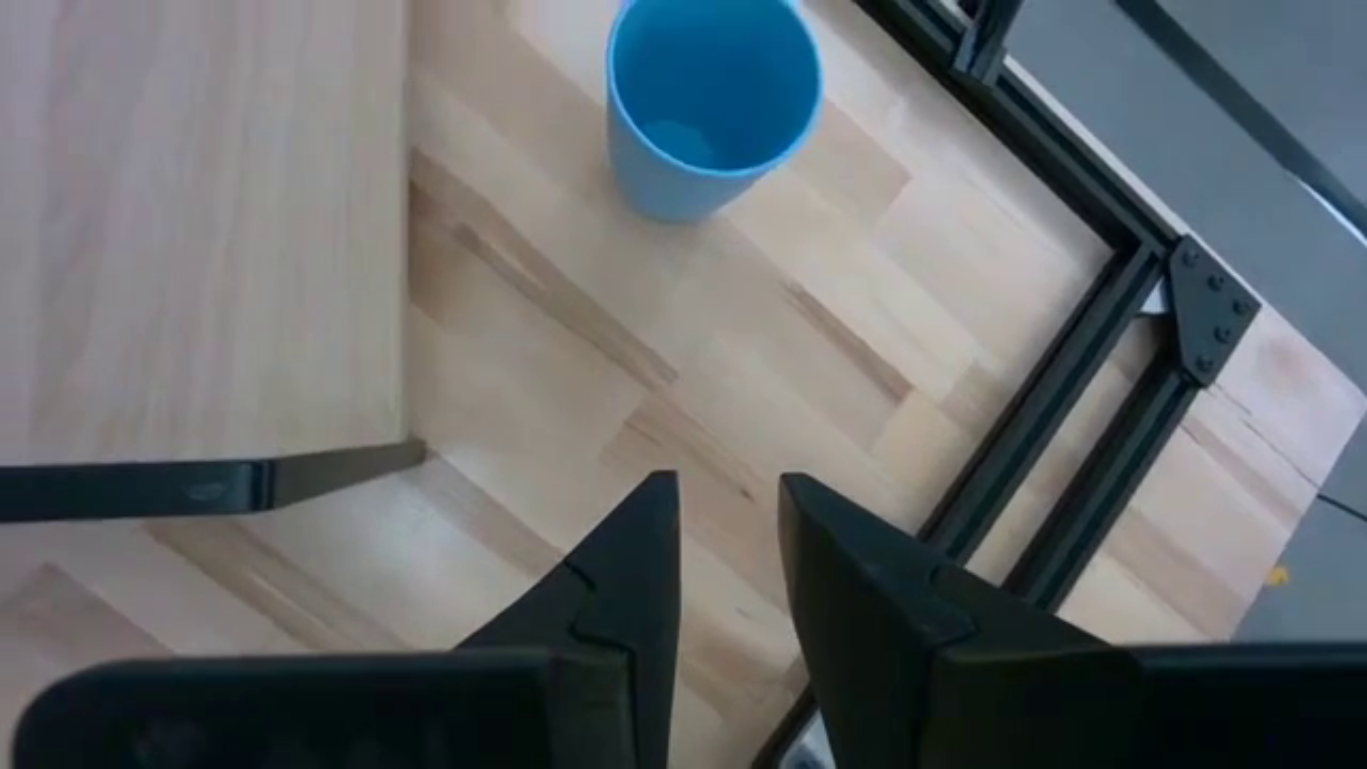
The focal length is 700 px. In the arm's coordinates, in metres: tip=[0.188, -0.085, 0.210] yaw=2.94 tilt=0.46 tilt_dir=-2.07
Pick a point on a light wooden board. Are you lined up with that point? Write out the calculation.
Light wooden board: pixel (808, 334)
Spot straight below the gripper: (635, 459)
Gap right in the image ≈ 0.086 m
Gap up in the image ≈ 0.062 m
Image right, in the arm's axes = (cos(yaw), sin(yaw)) = (cos(2.94), sin(2.94)) = (-0.980, 0.200)
Image up, in the arm's axes = (-sin(yaw), cos(yaw)) = (-0.200, -0.980)
Move = gap right · image right + gap up · image up = 0.086 · (-0.980, 0.200) + 0.062 · (-0.200, -0.980) = (-0.097, -0.044) m
Goal = tip + move = (0.188, -0.085) + (-0.097, -0.044) = (0.091, -0.129) m
Length of the move = √((-0.097)² + (-0.044)²) = 0.107 m
Lined up (within 0.02 m)? 0.107 ≥ 0.02, so no
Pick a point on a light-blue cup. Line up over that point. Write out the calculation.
Light-blue cup: pixel (714, 65)
Spot straight below the gripper: (635, 459)
Gap right in the image ≈ 0.028 m
Gap up in the image ≈ 0.170 m
Image right, in the arm's axes = (cos(yaw), sin(yaw)) = (cos(2.94), sin(2.94)) = (-0.980, 0.200)
Image up, in the arm's axes = (-sin(yaw), cos(yaw)) = (-0.200, -0.980)
Move = gap right · image right + gap up · image up = 0.028 · (-0.980, 0.200) + 0.170 · (-0.200, -0.980) = (-0.061, -0.161) m
Goal = tip + move = (0.188, -0.085) + (-0.061, -0.161) = (0.127, -0.246) m
Length of the move = √((-0.061)² + (-0.161)²) = 0.172 m
Lined up before moving (within 0.02 m)? 0.172 ≥ 0.02, so no
